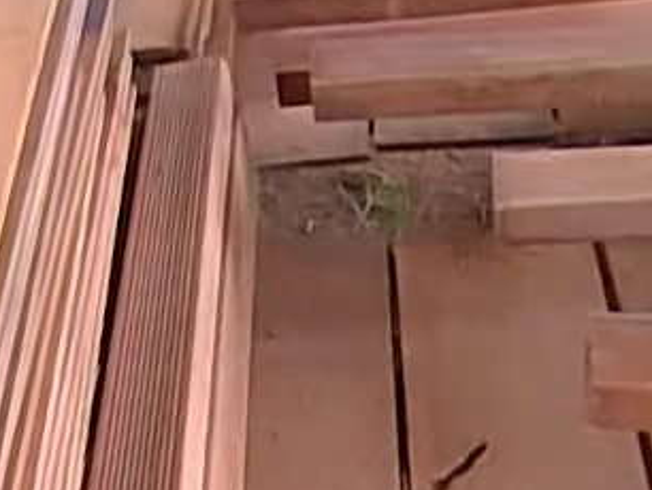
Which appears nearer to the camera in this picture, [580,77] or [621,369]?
[621,369]

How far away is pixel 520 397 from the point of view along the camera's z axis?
1.13 metres

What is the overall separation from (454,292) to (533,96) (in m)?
0.20

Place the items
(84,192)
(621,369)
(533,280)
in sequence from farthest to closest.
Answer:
1. (533,280)
2. (84,192)
3. (621,369)

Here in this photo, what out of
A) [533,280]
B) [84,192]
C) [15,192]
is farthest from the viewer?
[533,280]

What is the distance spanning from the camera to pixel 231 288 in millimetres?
1181

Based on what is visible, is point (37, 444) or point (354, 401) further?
point (354, 401)

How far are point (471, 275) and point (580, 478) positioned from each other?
0.784 ft

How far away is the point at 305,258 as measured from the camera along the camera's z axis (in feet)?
4.24

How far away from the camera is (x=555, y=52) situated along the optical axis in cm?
113.6

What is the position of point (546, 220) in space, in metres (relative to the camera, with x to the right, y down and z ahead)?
(0.176, -0.019, 1.030)

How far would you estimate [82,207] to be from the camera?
3.368ft

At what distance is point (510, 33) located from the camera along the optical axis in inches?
46.80

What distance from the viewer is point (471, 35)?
118.5 centimetres

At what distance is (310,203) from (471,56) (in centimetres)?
147.4

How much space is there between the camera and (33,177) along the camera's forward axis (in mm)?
963

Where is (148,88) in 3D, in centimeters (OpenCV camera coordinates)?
(-18.9, -16.6, 136.2)

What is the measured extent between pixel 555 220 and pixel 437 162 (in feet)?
4.64

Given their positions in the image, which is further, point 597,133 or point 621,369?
point 597,133

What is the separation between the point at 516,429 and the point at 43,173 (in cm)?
46.1

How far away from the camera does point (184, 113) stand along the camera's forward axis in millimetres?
1294

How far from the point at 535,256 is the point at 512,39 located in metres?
0.20

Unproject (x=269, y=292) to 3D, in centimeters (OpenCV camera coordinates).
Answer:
(-5.4, 4.6, 121.4)
